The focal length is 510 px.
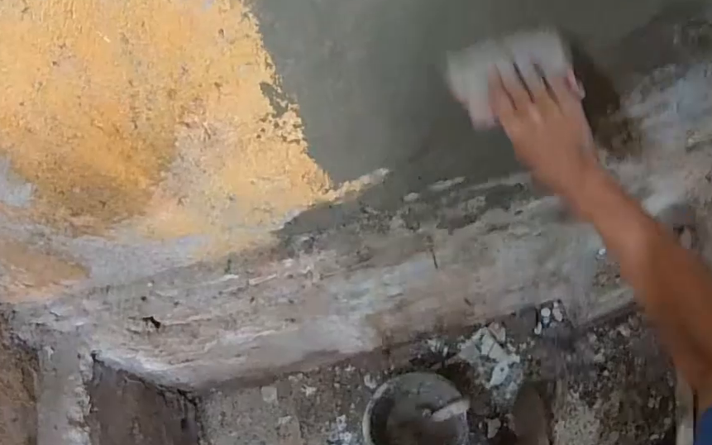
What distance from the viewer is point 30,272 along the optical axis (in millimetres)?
915

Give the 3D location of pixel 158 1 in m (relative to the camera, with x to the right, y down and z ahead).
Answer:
(-0.212, -0.238, 0.485)

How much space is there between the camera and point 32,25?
46.7 cm

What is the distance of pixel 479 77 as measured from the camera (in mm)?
580

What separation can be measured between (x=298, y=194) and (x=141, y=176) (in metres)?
0.26

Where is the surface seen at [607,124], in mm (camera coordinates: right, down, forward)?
(448, -169, 814)

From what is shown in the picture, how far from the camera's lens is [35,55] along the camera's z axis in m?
0.50

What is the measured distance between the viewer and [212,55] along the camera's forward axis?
0.57 m

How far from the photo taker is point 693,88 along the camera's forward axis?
783 millimetres

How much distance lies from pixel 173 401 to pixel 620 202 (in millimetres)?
1465

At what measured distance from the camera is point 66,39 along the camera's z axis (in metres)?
0.50

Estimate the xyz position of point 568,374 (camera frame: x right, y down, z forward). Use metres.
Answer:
(0.631, 0.453, 1.373)

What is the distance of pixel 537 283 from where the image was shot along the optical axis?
130.3 cm

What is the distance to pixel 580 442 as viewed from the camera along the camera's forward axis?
125.3 cm
